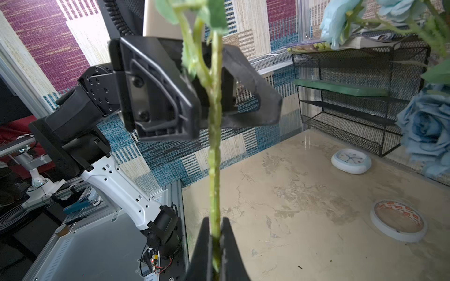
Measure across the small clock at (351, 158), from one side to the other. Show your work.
Actual span: about 9.5 cm
Opposite edges: (347, 173), (355, 149)
Apparent span = sqrt((355 - 347)^2 + (173 - 149)^2) = 25 px
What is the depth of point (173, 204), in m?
0.65
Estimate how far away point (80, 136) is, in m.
0.32
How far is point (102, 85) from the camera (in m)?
0.22
